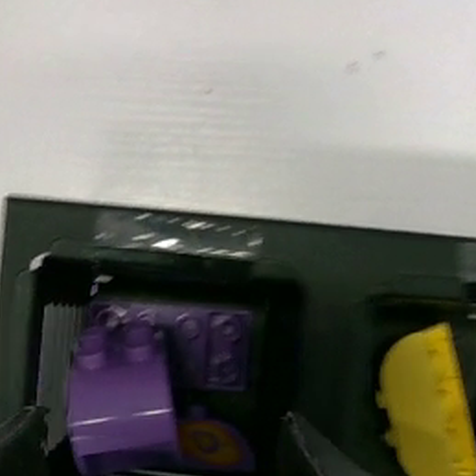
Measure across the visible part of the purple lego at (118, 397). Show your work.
Physical span ~ 3.2 cm
Opposite edges: (68, 405), (170, 389)
Span in the image = sqrt((170 - 68)**2 + (405 - 389)**2) = 103 px
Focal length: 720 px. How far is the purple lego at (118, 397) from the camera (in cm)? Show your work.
Depth = focal length * physical span / span in the image = 720 * 3.2 / 103 = 22.4 cm
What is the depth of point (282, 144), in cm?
32.5
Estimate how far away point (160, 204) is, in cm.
32.8
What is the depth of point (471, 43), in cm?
32.2
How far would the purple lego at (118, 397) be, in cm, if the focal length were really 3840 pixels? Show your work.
Depth = focal length * physical span / span in the image = 3840 * 3.2 / 103 = 119.3 cm
